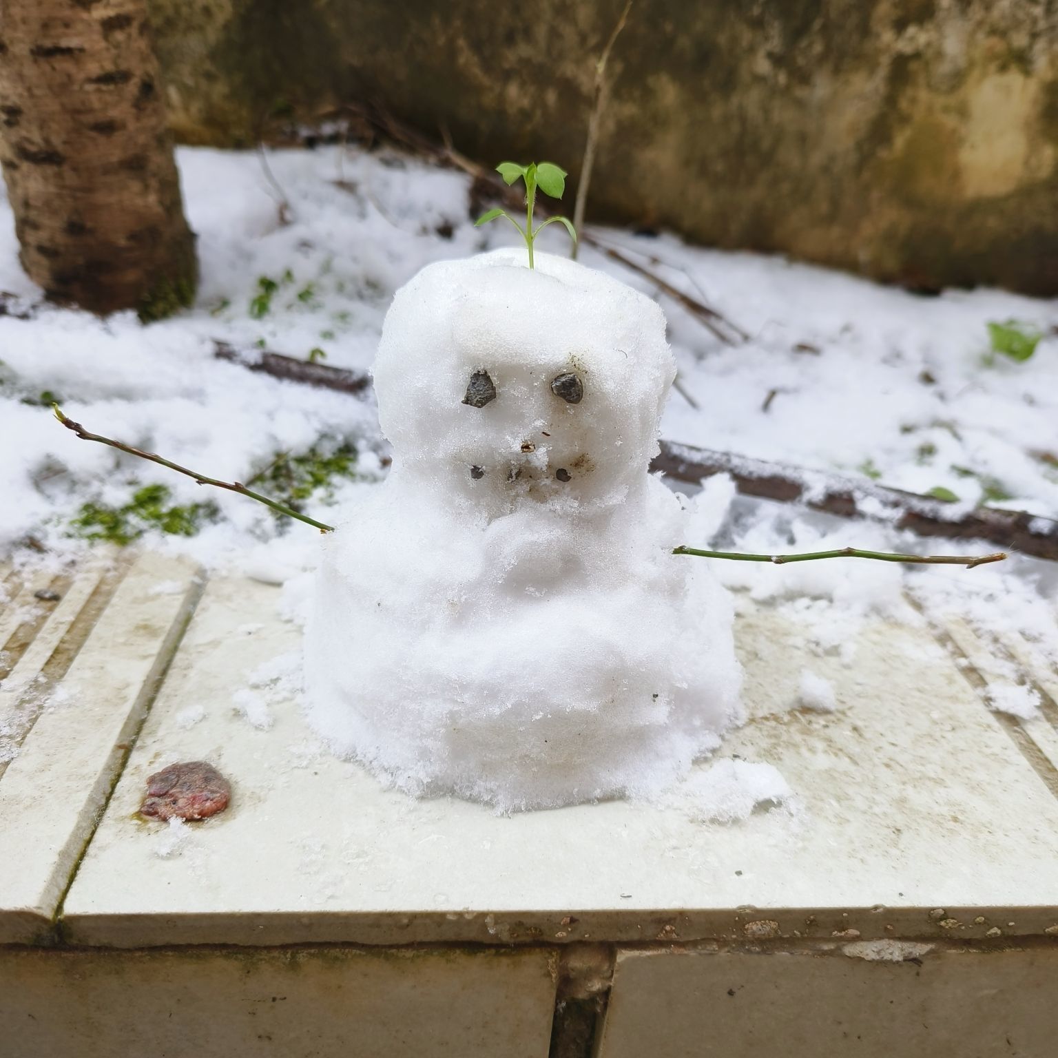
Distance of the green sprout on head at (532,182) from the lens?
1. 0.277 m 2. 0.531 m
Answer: 2
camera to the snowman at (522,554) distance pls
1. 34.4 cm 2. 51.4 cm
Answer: 2
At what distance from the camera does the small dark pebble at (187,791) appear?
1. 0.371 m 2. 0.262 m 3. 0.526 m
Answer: 3
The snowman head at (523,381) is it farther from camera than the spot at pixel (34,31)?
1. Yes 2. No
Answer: 2
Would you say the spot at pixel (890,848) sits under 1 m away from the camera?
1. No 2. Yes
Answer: 2
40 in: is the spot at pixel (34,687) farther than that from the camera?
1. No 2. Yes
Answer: 1
